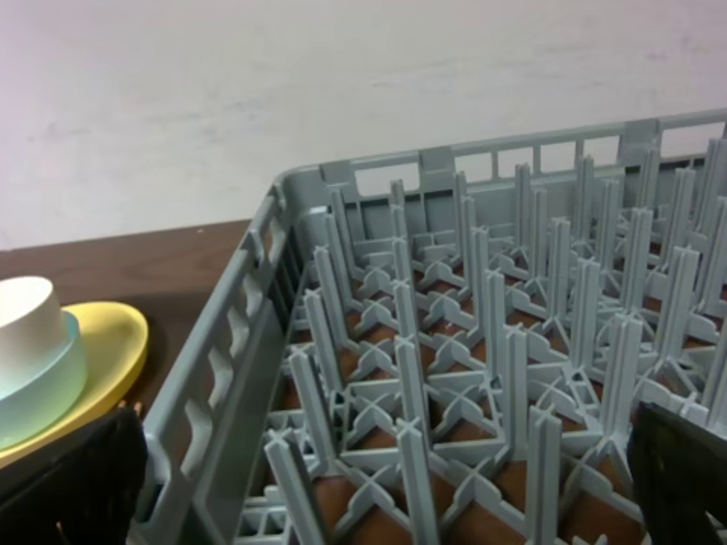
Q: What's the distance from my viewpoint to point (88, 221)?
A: Measured from the camera, point (88, 221) is 65.8 centimeters away.
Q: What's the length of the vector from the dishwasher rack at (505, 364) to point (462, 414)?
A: The vector from the dishwasher rack at (505, 364) to point (462, 414) has a length of 6.4 centimeters.
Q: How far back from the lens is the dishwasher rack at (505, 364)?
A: From the look of it, the dishwasher rack at (505, 364) is 24.8 centimeters from the camera.
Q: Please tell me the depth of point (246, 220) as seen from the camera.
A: The estimated depth of point (246, 220) from the camera is 63.6 centimeters.
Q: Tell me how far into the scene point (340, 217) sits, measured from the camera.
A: The distance between the camera and point (340, 217) comes out to 45.6 centimeters.
